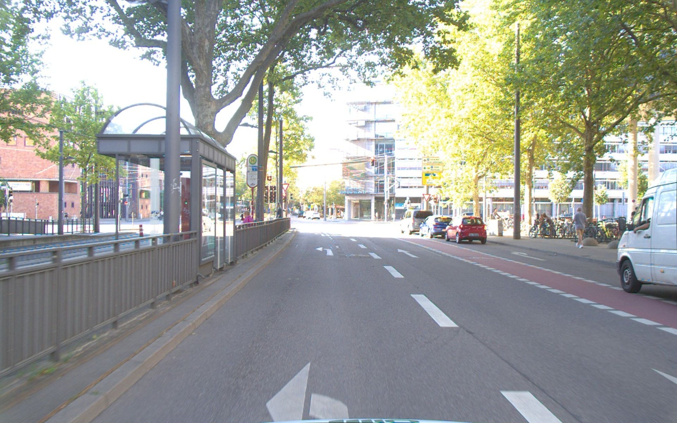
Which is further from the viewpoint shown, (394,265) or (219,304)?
(394,265)

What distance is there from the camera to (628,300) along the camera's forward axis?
1096 centimetres

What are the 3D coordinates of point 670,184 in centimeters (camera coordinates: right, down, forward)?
(625, -42, 1088)

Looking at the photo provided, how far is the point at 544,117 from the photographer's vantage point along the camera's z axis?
1186 inches

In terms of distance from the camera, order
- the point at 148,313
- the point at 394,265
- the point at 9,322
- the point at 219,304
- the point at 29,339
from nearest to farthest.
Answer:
the point at 9,322 < the point at 29,339 < the point at 148,313 < the point at 219,304 < the point at 394,265

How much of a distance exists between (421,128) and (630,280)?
40701mm

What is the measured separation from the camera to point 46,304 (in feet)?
15.4

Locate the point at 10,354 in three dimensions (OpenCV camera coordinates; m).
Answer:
(-2.43, 1.02, 4.14)

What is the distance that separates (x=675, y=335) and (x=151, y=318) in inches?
272

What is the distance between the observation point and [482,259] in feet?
66.9

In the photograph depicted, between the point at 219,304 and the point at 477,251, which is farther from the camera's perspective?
the point at 477,251

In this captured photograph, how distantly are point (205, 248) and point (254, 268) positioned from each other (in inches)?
153

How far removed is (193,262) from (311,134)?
31.3 meters

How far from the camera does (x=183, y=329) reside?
6.84m

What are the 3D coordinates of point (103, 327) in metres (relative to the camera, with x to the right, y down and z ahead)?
(-2.51, 1.18, 5.93)

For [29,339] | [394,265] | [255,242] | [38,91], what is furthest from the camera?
[38,91]

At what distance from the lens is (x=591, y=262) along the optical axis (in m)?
20.4

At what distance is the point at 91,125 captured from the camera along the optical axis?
125 ft

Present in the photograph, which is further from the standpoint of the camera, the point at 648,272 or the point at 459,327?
the point at 648,272

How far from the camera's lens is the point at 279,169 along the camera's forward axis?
41.5 m

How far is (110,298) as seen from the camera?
6.12 metres

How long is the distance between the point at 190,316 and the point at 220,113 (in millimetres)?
9686

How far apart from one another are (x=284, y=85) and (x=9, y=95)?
13276 mm
